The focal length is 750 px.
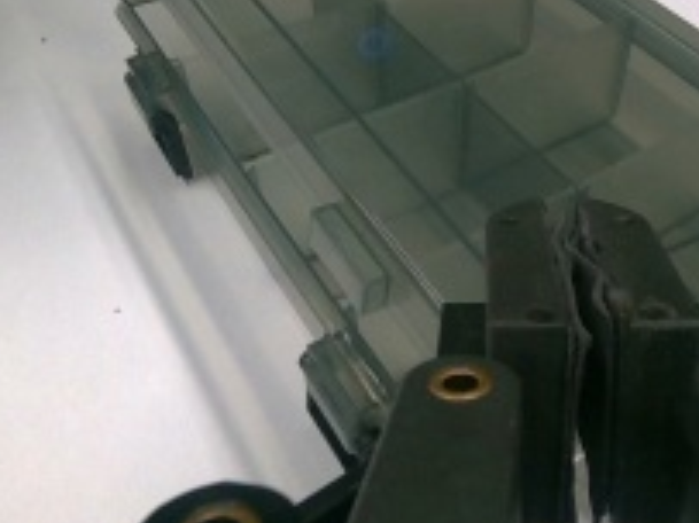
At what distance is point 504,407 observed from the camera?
67mm

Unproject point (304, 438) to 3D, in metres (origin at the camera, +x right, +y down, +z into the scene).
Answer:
(-0.009, 0.042, 0.184)

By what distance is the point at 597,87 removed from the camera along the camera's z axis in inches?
8.71

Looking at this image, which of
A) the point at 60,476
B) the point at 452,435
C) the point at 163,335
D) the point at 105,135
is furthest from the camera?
the point at 105,135

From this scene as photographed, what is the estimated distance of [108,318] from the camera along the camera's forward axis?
0.696 feet

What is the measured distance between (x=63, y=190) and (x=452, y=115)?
122 millimetres

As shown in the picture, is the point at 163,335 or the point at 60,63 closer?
the point at 163,335

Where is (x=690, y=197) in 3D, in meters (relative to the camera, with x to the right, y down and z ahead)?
(0.090, -0.017, 0.186)

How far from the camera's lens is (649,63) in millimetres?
214

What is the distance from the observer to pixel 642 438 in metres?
0.075

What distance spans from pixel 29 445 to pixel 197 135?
0.283 feet

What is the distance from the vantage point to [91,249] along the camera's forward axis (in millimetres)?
228

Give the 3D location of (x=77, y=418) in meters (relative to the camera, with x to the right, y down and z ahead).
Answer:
(-0.062, 0.036, 0.194)

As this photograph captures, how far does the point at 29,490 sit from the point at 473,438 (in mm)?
147

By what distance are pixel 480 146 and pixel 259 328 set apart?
0.078 metres

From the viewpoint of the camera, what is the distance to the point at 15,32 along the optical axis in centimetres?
30.2

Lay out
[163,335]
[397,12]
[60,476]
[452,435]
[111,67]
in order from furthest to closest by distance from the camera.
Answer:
[111,67]
[397,12]
[163,335]
[60,476]
[452,435]

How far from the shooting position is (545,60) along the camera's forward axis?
20.6 centimetres

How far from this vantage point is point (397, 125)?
196 mm

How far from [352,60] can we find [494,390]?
6.98 inches

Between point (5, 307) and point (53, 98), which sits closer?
point (5, 307)

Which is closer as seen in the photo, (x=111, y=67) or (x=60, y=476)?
(x=60, y=476)

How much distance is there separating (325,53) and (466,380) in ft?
0.568
